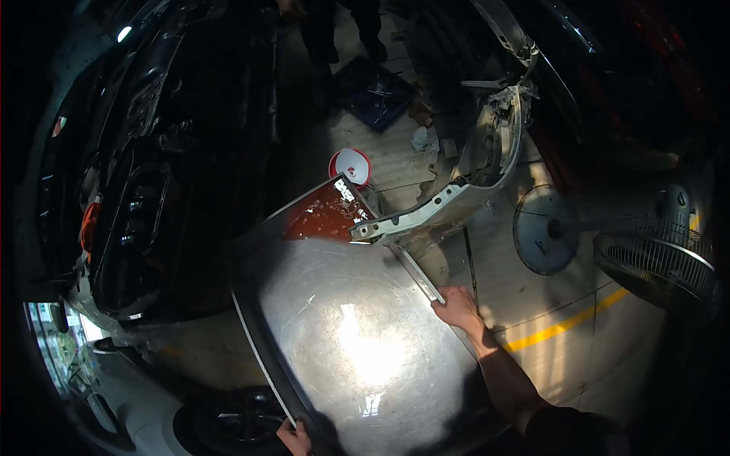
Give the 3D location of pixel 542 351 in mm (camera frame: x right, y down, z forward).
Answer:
(948, 722, 912)

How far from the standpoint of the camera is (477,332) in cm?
37.2

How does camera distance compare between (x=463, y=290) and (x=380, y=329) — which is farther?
(x=380, y=329)

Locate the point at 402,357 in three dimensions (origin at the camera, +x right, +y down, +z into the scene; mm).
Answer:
(70, 331, 508)

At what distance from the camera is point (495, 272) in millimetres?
1011

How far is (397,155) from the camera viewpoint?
1.139 metres

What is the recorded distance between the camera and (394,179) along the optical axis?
1.119 meters

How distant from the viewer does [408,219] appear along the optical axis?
0.443 meters

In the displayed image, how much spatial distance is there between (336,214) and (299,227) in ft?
0.423

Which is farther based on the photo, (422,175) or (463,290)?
(422,175)

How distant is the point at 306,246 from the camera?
701mm

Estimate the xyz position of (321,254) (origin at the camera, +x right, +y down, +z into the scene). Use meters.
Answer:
(-0.155, 0.093, 0.686)

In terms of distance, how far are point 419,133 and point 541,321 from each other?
3.968ft

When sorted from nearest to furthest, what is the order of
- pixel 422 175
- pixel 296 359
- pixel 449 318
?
pixel 449 318, pixel 296 359, pixel 422 175

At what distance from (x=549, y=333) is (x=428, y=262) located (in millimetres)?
859

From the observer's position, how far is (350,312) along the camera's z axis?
0.586m

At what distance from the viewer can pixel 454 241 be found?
3.483ft

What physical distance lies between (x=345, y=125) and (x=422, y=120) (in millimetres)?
410

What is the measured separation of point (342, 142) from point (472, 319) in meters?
1.056

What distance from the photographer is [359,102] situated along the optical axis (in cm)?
114.8

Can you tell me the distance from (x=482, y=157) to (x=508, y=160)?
202 millimetres

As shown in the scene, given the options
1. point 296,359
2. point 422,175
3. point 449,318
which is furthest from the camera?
point 422,175

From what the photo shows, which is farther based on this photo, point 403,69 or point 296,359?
point 403,69
